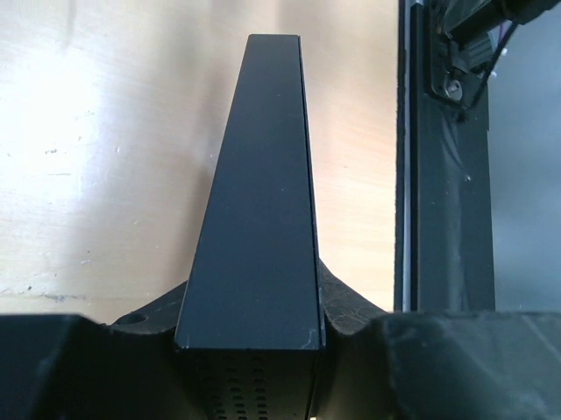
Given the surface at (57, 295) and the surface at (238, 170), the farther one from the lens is the surface at (57, 295).
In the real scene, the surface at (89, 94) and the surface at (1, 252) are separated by 102 mm, point to point.
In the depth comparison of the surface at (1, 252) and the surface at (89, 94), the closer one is the surface at (1, 252).
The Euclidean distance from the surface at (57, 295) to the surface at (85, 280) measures 15 mm.
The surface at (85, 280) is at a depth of 194 mm.
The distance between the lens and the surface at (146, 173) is 218 mm.
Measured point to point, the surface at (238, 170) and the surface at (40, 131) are 168 mm apart.
